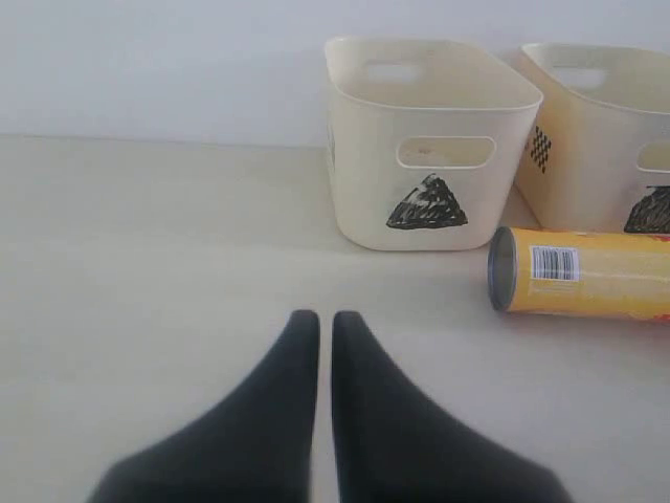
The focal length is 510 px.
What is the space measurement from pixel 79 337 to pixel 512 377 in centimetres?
31.2

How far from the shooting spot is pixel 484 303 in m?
0.432

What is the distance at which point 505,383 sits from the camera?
1.173ft

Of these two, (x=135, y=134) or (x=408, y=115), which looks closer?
(x=408, y=115)

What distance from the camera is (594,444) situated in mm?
319

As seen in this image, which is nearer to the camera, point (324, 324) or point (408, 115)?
point (324, 324)

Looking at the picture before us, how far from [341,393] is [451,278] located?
383 millimetres

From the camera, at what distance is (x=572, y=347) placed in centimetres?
39.0

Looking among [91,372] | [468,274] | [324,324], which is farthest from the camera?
[468,274]

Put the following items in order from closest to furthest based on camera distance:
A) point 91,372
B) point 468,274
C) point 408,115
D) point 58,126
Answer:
point 91,372 < point 408,115 < point 468,274 < point 58,126

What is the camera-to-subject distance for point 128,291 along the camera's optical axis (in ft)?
1.392

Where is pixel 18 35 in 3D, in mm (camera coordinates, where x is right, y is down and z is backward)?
(-375, -230, -620)

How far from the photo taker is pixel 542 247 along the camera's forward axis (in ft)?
1.230

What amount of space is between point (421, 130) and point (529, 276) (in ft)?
0.452

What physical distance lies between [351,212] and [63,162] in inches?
14.95

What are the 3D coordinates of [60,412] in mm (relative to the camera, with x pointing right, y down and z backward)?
(-170, 114, -324)

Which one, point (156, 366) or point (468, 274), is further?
point (468, 274)

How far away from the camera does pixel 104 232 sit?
1.639ft

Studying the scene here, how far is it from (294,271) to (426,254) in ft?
0.424

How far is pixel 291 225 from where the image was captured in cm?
52.5

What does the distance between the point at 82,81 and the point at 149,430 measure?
1.635ft

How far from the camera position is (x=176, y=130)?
69.0cm

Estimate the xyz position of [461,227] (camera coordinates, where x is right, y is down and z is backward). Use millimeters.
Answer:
(119, 0, -479)
